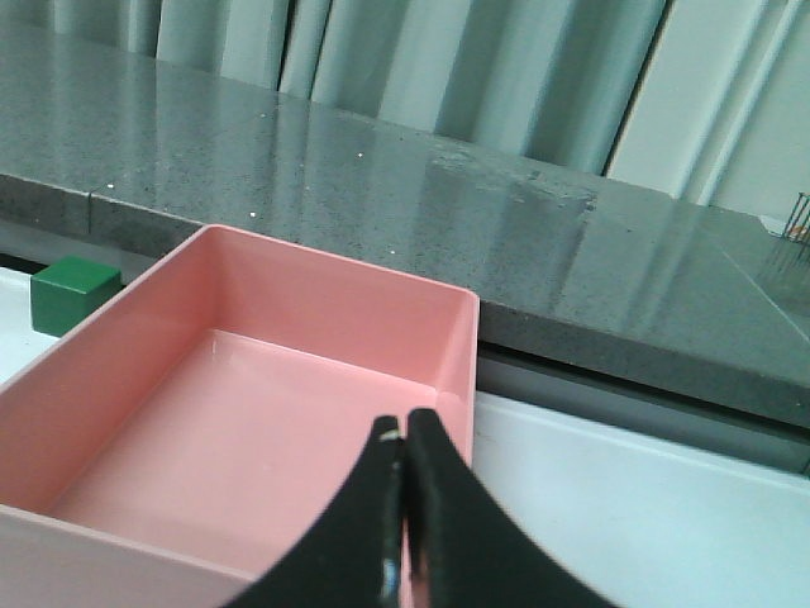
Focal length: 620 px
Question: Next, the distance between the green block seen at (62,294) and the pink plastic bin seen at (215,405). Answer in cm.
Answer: 15.7

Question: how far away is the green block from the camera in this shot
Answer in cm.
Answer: 49.9

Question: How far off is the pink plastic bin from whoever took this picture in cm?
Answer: 47.3

